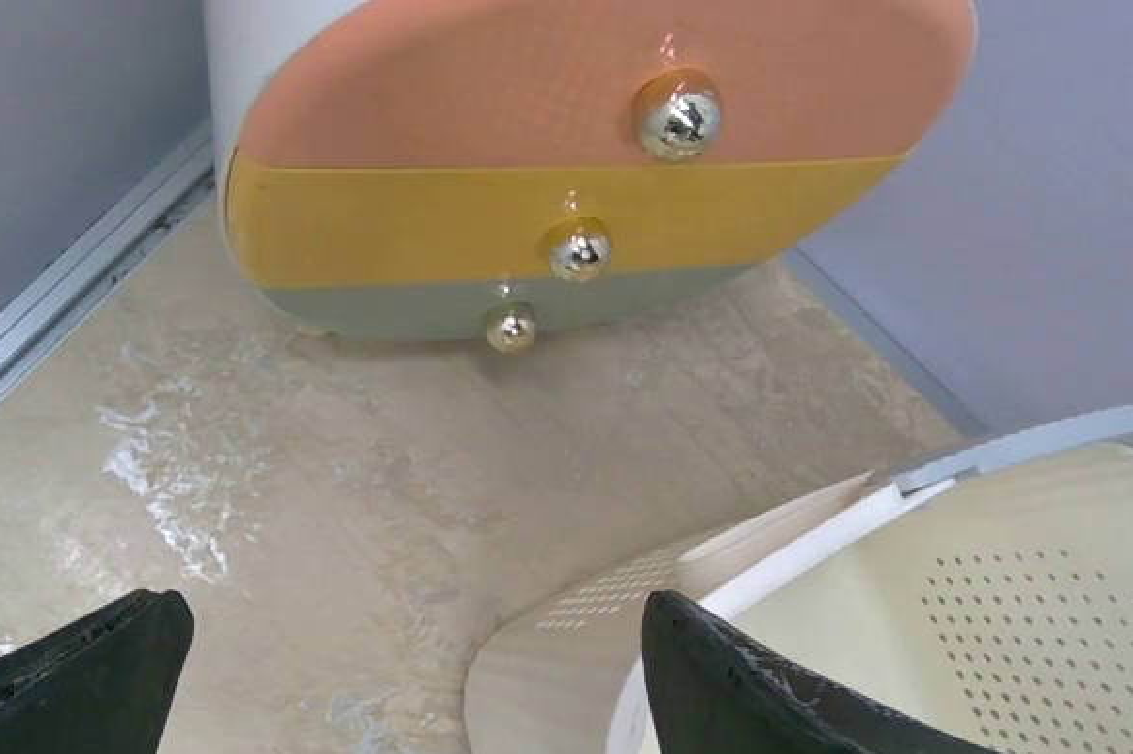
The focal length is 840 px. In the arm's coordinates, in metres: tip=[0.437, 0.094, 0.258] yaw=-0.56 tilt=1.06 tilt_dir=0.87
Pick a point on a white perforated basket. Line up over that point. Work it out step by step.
White perforated basket: at (1013, 586)
Going straight down, the gripper lands at: (299, 630)
Gap right in the image ≈ 0.292 m
Gap up in the image ≈ 0.020 m
Image right, in the arm's axes = (cos(yaw), sin(yaw)) = (cos(-0.56), sin(-0.56)) = (0.847, -0.531)
Image up, in the arm's axes = (-sin(yaw), cos(yaw)) = (0.531, 0.847)
Move = gap right * image right + gap up * image up = 0.292 * (0.847, -0.531) + 0.020 * (0.531, 0.847) = (0.258, -0.138) m
Target = tip + move = (0.437, 0.094) + (0.258, -0.138) = (0.695, -0.044) m
Length of the move = sqrt(0.258^2 + (-0.138)^2) = 0.293 m
Lined up already (within 0.02 m)? 0.293 >= 0.02, so no
